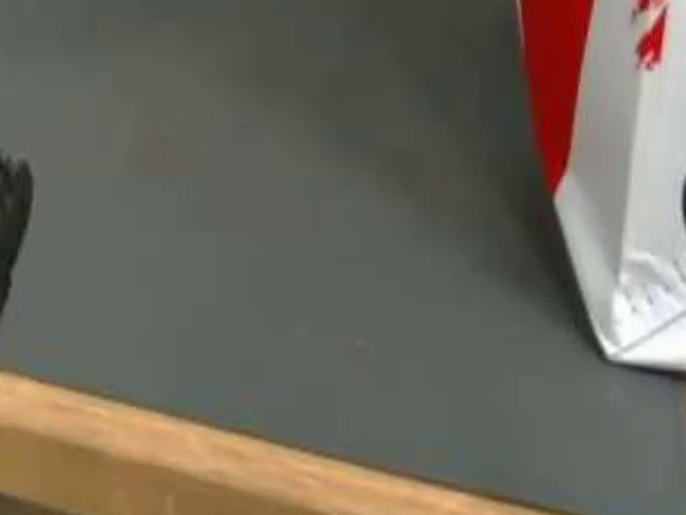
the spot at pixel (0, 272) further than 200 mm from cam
no

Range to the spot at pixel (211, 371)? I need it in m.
0.242 m

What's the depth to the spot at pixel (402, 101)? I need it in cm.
37.6 cm

